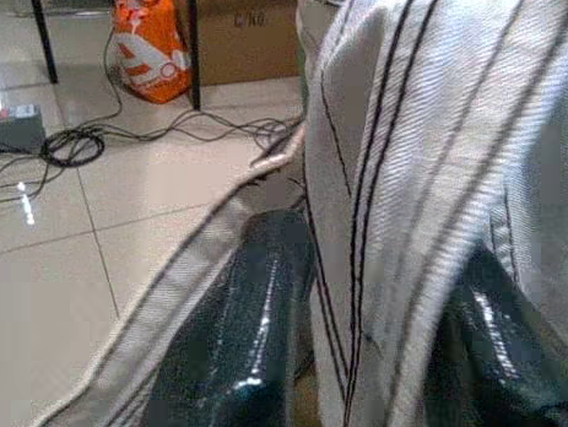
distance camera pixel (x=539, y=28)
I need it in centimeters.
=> Its depth is about 6 centimeters.
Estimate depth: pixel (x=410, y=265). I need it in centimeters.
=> Maybe 7 centimeters.
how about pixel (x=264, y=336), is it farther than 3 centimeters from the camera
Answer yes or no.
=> Yes.
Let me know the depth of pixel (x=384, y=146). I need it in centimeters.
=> Pixel (x=384, y=146) sits about 8 centimeters away.
